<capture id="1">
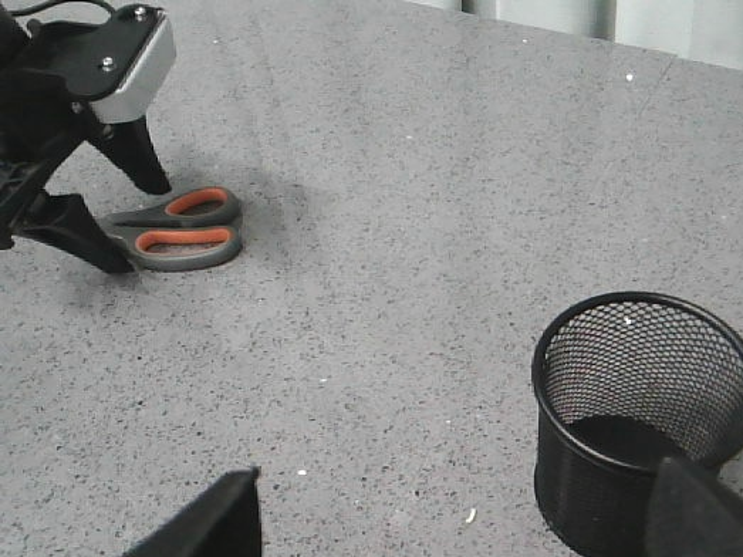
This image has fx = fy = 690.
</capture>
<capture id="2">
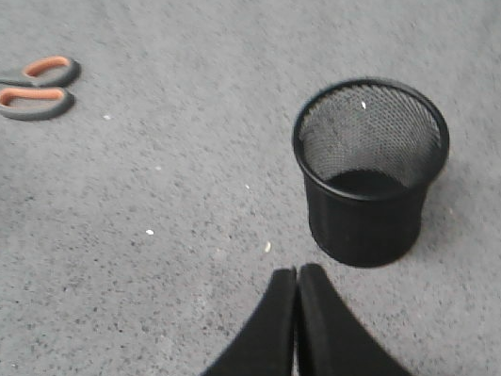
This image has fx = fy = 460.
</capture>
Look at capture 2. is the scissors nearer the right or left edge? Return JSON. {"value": "left"}
